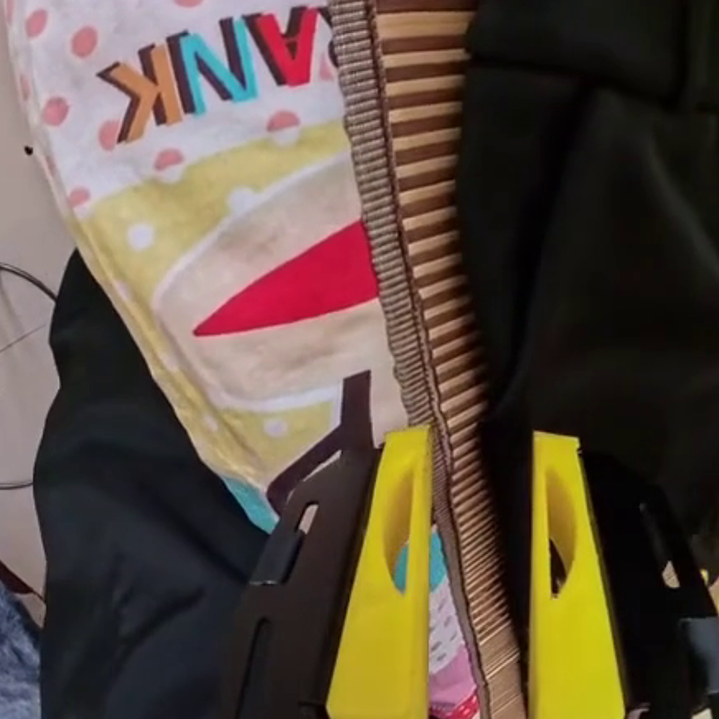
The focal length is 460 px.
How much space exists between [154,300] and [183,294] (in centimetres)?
1.1

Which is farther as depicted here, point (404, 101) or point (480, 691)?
point (480, 691)

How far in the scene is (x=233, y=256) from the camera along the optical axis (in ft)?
0.468

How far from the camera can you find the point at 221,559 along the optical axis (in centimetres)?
23.2

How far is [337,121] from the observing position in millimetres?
134

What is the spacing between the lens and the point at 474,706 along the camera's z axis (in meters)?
0.396

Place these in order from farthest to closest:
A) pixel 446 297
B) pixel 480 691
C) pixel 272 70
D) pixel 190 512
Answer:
pixel 480 691
pixel 190 512
pixel 446 297
pixel 272 70

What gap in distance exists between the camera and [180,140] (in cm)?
12.5

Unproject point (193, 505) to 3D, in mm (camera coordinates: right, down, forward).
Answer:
(-95, 76, 248)

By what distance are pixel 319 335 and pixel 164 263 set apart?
0.056 m

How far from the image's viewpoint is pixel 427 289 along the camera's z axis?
173 mm

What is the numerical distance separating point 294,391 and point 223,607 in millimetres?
130

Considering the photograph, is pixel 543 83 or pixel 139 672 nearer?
pixel 543 83

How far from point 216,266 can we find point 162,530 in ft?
0.545

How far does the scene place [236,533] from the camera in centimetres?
24.0

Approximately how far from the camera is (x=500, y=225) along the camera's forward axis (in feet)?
0.529

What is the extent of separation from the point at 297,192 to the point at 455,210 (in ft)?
0.187

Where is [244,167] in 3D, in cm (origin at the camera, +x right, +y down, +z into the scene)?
(-3.5, -5.5, 13.2)

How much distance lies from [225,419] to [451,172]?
11.8 centimetres

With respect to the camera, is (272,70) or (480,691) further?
(480,691)

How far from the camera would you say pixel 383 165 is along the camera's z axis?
14.6 centimetres

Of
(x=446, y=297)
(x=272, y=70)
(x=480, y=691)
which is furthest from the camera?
(x=480, y=691)

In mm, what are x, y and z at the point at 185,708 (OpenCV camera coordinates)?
(-93, 153, 175)
